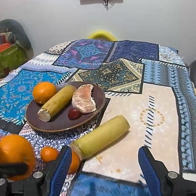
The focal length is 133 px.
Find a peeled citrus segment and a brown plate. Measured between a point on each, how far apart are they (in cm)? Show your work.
Peeled citrus segment: at (84, 99), depth: about 28.5 cm
Brown plate: at (56, 127), depth: about 25.2 cm
Offset in the image plane: about 7.8 cm
Depth offset = 28.5 - 25.2 = 3.3 cm
Total distance = sqrt(offset in the image plane^2 + depth offset^2) = sqrt(7.8^2 + 3.3^2) = 8.5 cm
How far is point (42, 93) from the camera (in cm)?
29.0
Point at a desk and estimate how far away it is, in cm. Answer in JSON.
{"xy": [151, 112], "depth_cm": 27.8}
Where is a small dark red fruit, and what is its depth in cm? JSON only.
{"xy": [74, 113], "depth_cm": 26.1}
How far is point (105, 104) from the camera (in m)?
0.309
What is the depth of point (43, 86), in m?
0.296
